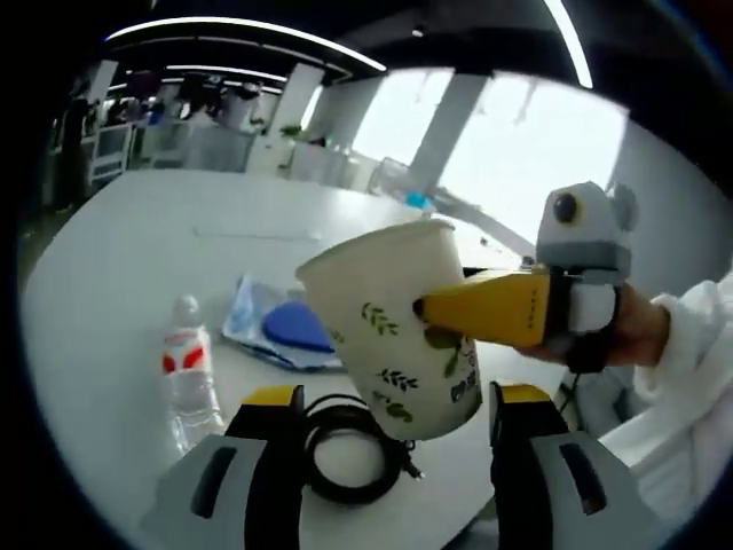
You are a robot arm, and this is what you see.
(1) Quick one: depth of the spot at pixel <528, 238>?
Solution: 203.7 centimeters
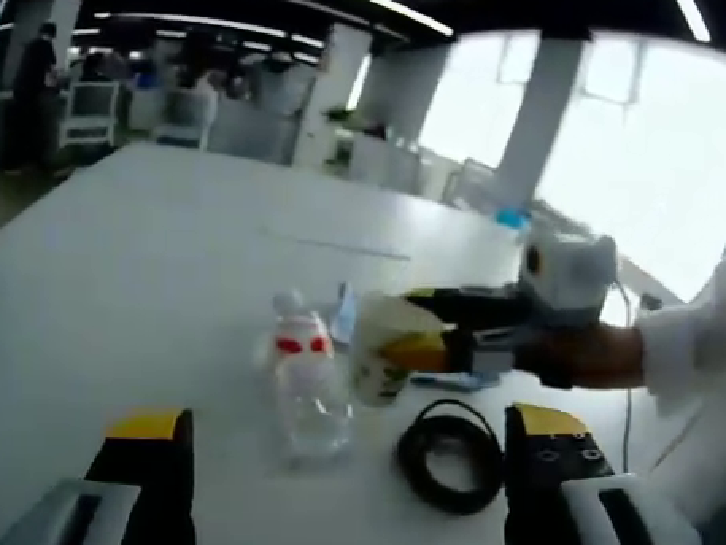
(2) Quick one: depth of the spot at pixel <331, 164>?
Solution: 370.6 centimeters
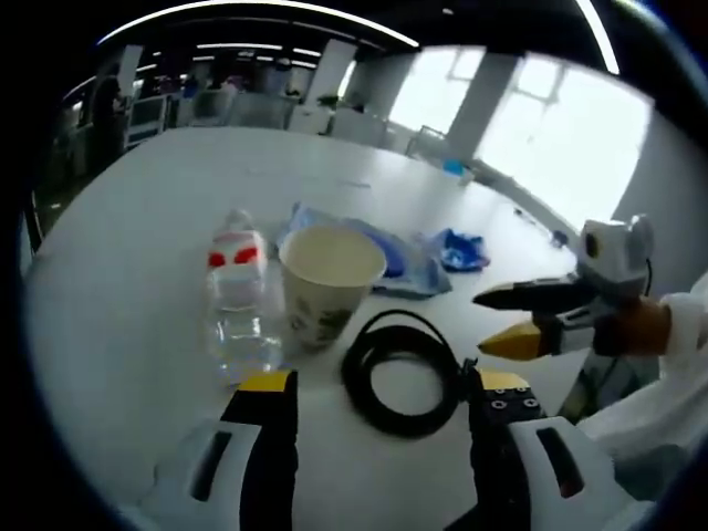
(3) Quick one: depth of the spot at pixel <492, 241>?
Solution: 56.3 centimeters
